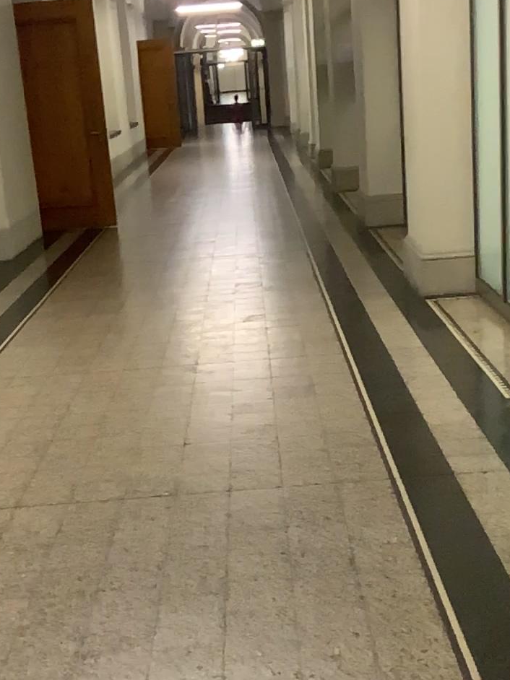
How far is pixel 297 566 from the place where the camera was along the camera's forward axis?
3.59 m

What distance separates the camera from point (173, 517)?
4.07m

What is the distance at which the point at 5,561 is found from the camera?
12.4 ft

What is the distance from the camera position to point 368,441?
4738 mm

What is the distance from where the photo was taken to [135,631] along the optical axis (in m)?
3.22
